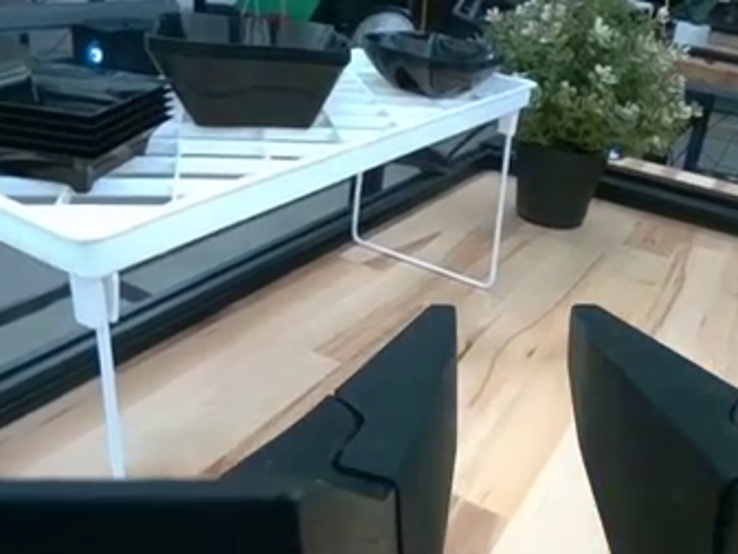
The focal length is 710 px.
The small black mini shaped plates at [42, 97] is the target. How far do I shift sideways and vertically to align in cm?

15.2 centimeters left and 1.1 centimeters up to line up with the small black mini shaped plates at [42, 97].

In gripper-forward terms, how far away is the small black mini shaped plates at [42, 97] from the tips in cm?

About 14.6 centimeters along the axis.

